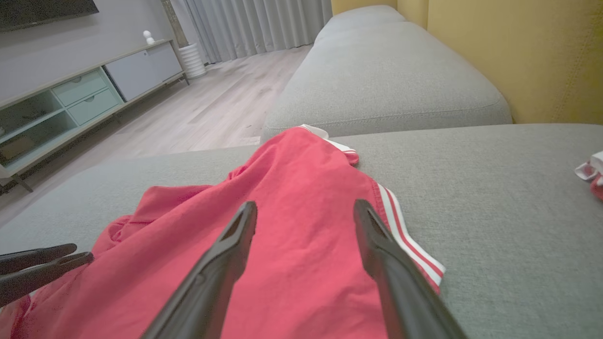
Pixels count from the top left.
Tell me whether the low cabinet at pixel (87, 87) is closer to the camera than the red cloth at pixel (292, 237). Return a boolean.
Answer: false
